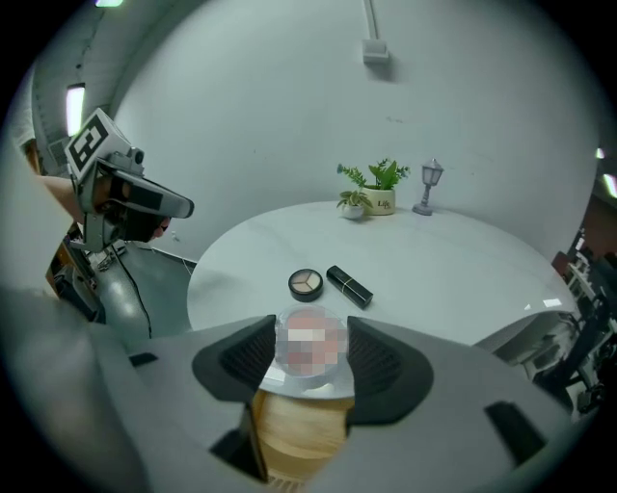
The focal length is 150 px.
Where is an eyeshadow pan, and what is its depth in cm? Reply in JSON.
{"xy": [306, 281], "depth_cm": 20.6}
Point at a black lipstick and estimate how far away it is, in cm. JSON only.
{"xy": [349, 285], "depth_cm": 19.0}
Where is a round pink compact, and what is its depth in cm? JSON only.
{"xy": [310, 339], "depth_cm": 9.5}
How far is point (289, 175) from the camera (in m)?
0.61
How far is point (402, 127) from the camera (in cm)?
39.5
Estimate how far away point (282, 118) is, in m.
0.49
